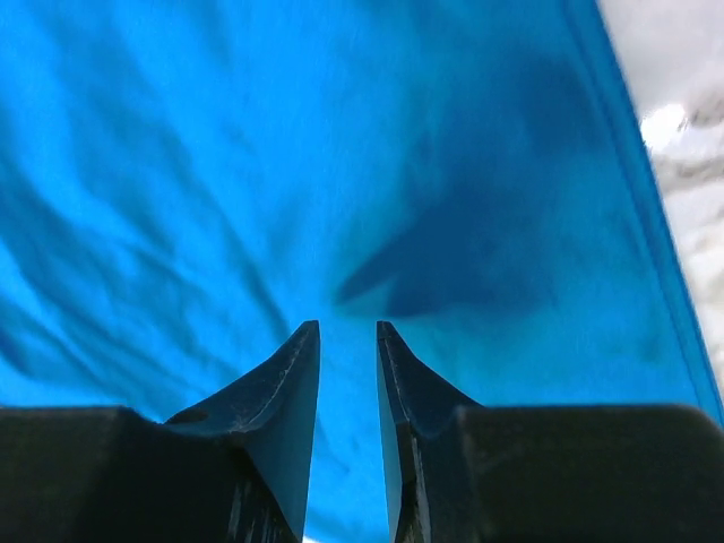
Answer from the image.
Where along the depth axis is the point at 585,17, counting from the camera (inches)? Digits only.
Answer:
3.9
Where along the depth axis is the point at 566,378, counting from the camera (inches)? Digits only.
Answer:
5.9
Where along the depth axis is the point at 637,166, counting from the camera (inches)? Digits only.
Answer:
4.4
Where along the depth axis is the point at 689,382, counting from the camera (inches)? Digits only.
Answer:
5.5
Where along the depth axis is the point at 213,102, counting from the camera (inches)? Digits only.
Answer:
5.1
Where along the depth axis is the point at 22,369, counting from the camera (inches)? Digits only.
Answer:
8.4
